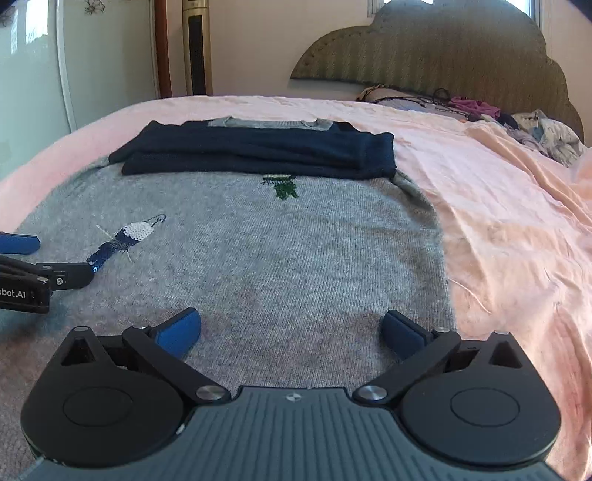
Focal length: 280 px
Please report the distance between the lens and the small grey sweater at (296,241). Roughly is fine. Answer: 19 cm
Any pink bedspread in view? True or false? Answer: True
